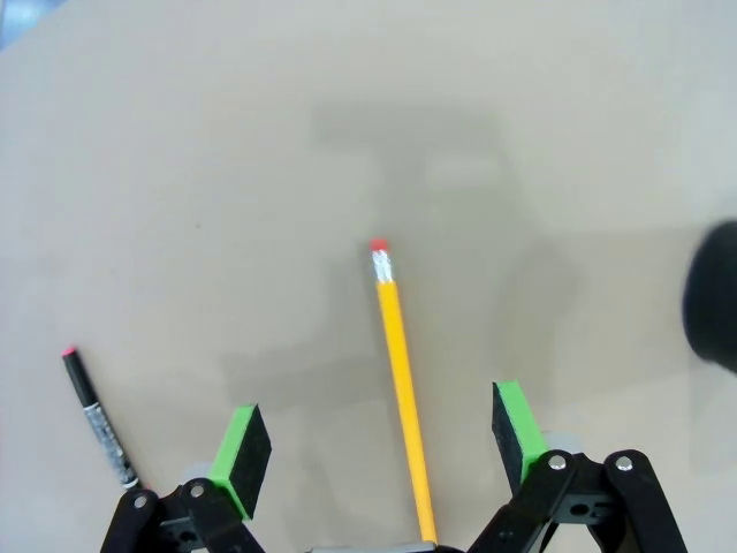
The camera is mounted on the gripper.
[INFO] farther object (the point at (464, 454) | the point at (327, 93)): the point at (464, 454)
[INFO] depth at the point at (575, 250): 0.174 m
[INFO] camera depth of the point at (476, 106): 0.164 m
